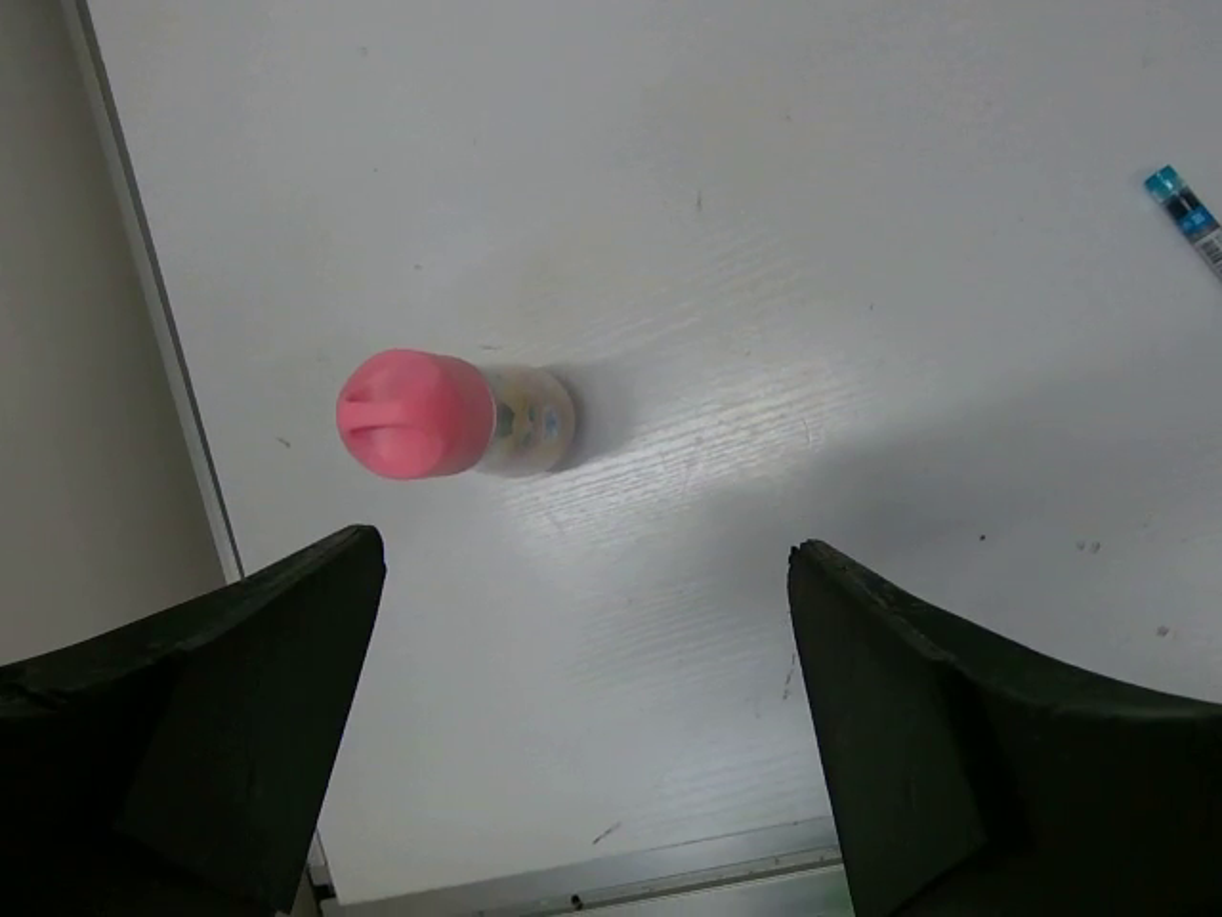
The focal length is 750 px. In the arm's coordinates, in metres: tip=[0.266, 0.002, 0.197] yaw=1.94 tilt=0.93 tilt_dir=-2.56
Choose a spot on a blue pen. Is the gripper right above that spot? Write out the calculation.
Blue pen: pixel (1169, 190)
Spot straight below the gripper: (717, 511)
Error right in the picture ≈ 0.170 m
Error up in the picture ≈ 0.123 m
Picture right, in the arm's axes = (cos(yaw), sin(yaw)) = (cos(1.94), sin(1.94)) = (-0.361, 0.933)
Picture up, in the arm's axes = (-sin(yaw), cos(yaw)) = (-0.933, -0.361)
Move = error right × picture right + error up × picture up = 0.170 × (-0.361, 0.933) + 0.123 × (-0.933, -0.361) = (-0.176, 0.114) m
New position = tip + move = (0.266, 0.002) + (-0.176, 0.114) = (0.090, 0.116) m
Length of the move = √((-0.176)² + 0.114²) = 0.210 m
Lined up (within 0.02 m)? 0.210 ≥ 0.02, so no
